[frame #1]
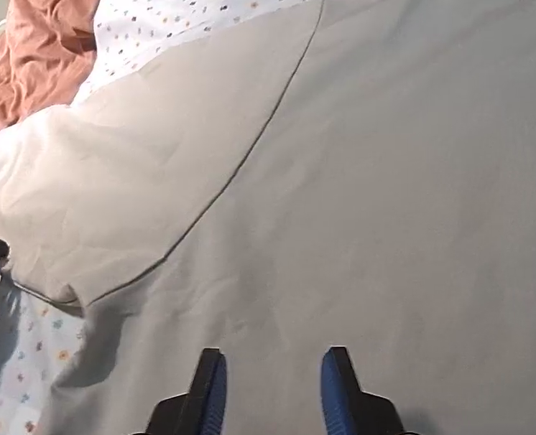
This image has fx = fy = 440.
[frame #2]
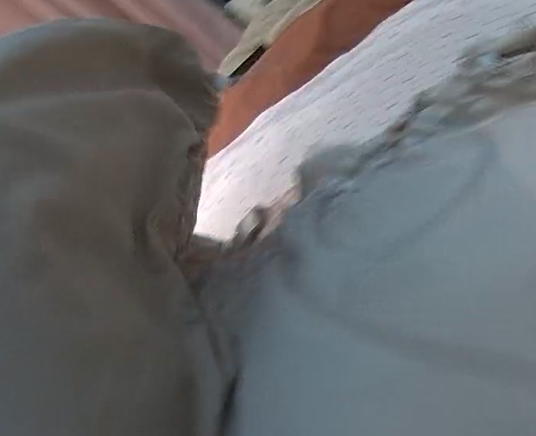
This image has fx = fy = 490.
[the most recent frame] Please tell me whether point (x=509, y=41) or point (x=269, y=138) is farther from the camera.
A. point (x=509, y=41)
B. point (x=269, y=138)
B
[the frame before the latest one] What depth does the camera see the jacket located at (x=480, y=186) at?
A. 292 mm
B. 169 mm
B
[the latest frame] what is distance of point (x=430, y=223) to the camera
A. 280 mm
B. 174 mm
A
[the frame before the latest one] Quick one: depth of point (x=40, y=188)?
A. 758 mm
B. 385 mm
B
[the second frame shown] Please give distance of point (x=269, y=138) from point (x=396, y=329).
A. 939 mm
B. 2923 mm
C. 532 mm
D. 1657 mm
C
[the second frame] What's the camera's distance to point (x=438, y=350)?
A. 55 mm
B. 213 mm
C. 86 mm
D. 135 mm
B
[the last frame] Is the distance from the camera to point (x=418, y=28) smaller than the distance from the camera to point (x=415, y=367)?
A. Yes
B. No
B
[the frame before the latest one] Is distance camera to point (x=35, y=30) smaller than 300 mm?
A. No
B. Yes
A
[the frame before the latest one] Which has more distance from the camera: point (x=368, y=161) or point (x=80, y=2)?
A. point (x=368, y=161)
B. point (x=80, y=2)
B
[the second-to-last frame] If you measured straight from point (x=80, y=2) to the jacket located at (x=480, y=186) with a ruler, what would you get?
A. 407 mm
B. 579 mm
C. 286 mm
B
